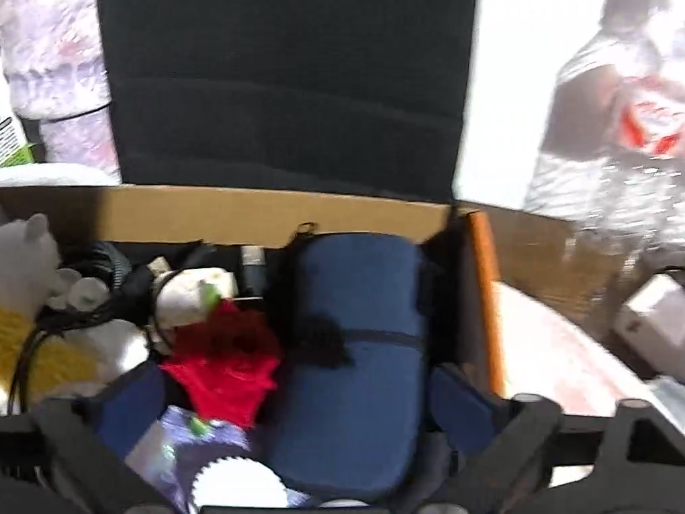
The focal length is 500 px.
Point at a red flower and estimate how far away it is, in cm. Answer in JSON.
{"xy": [223, 360], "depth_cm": 21.5}
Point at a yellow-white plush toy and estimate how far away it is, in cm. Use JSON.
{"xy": [3, 281], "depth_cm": 22.7}
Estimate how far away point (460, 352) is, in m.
0.224
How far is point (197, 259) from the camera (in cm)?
27.6
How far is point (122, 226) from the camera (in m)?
0.287
